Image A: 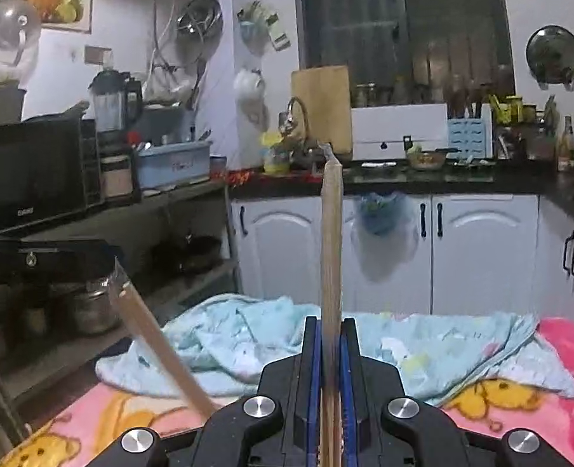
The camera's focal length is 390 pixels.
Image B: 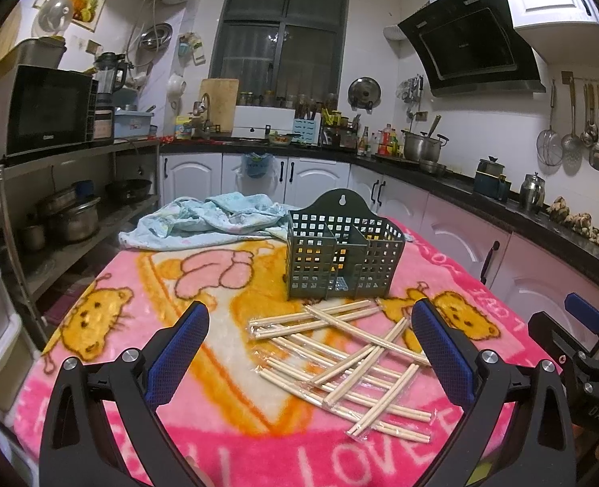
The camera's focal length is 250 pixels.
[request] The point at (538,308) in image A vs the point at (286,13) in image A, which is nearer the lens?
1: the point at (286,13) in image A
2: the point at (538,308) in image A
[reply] 2: the point at (538,308) in image A
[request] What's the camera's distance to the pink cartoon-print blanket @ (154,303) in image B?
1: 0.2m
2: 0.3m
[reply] 2: 0.3m
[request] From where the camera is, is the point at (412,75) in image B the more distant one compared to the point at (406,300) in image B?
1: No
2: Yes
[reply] 2: Yes
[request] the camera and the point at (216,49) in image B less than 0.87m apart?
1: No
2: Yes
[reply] 1: No
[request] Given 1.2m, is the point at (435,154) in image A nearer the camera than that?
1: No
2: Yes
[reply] 1: No
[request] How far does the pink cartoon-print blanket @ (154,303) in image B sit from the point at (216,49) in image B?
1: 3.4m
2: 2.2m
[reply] 2: 2.2m
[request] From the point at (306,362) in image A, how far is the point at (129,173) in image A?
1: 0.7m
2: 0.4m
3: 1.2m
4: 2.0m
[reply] 3: 1.2m
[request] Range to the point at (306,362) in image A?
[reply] 0.1m.
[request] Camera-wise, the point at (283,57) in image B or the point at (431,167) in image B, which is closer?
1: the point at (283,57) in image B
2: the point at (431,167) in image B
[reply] 2: the point at (431,167) in image B
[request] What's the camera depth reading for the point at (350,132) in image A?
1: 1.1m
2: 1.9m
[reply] 2: 1.9m
